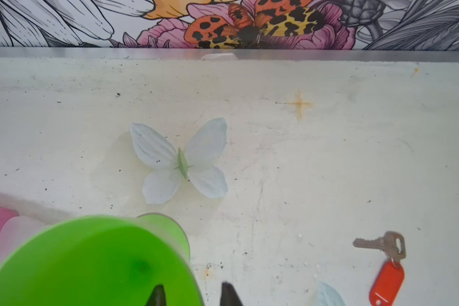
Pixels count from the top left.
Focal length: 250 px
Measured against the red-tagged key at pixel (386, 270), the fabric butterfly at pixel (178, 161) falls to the left in the image.
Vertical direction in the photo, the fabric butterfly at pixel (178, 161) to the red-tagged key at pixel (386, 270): down.
